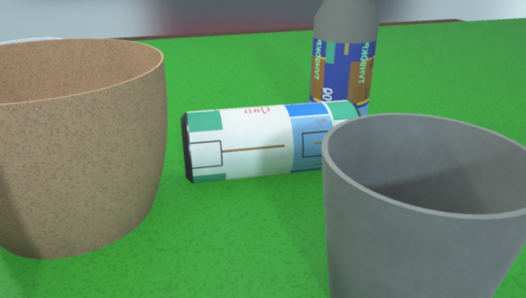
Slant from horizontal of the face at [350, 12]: 64°
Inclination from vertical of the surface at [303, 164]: 22°
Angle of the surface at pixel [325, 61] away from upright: 0°
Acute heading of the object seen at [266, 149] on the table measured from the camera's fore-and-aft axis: 78°
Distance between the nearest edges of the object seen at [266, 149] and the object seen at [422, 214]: 7.3 cm
